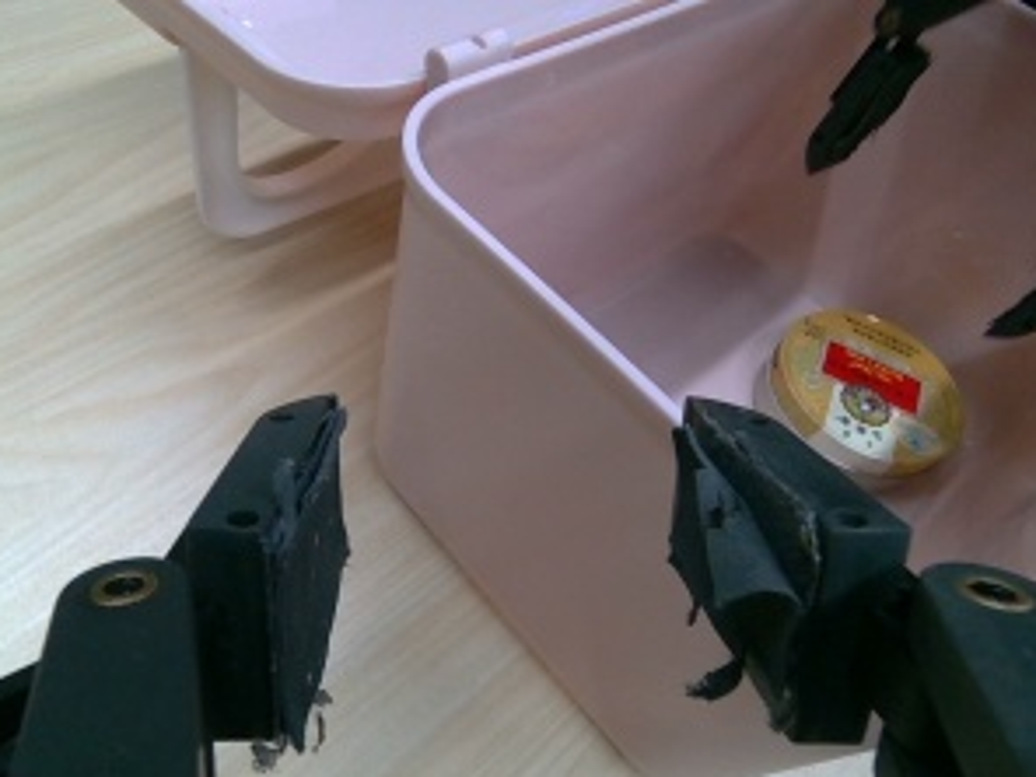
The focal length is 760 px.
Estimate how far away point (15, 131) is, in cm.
31.0
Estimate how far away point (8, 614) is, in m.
0.211
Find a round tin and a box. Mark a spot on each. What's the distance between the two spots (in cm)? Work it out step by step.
Round tin: at (862, 393), depth ≈ 27.3 cm
Box: at (624, 236), depth ≈ 28.6 cm
Difference across the image ≈ 10.3 cm
Depth difference = 28.6 - 27.3 = 1.3 cm
Straight-line distance = √(difference across the image² + depth difference²) = √(10.3² + 1.3²) = 10.4 cm
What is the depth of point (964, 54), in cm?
24.6
